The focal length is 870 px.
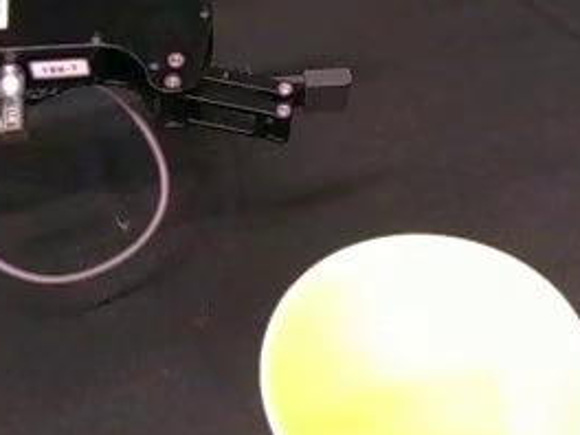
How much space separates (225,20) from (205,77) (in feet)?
0.811

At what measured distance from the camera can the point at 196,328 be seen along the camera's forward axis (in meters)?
0.383

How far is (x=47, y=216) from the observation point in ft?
1.445

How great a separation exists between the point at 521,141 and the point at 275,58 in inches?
6.39

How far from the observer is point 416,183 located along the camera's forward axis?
443 mm

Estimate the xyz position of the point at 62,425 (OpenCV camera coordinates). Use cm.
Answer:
(-8.9, 8.2, 35.2)

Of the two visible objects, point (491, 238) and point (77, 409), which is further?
point (491, 238)

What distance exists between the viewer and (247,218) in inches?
16.98

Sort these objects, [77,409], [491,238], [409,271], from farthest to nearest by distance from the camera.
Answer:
[491,238], [77,409], [409,271]

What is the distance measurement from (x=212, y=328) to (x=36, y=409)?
0.078 meters

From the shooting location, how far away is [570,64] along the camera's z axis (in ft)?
1.681

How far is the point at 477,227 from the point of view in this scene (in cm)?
41.8

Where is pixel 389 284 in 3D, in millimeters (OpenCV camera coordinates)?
(20, 13, 171)

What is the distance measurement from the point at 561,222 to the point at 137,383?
0.213 meters

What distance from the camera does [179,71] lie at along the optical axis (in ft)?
1.074

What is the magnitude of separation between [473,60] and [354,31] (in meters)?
0.080

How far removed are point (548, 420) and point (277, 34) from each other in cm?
42.1

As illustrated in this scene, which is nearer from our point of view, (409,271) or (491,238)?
(409,271)

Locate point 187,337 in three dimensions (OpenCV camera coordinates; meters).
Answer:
(-0.043, 0.052, 0.380)

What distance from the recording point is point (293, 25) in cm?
56.1

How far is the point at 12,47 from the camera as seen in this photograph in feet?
1.071

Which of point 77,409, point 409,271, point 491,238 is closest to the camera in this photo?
point 409,271
